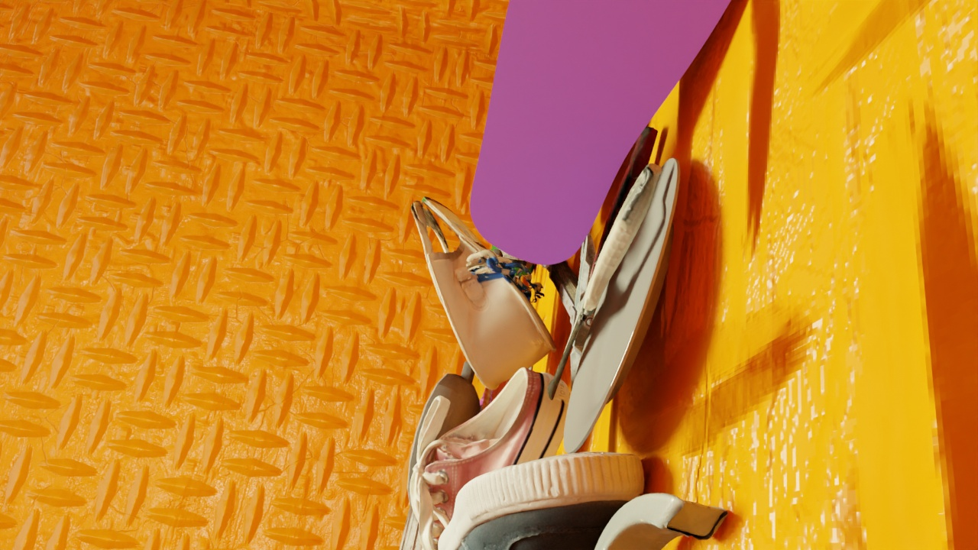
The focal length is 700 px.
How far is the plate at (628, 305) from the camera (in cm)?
40.8
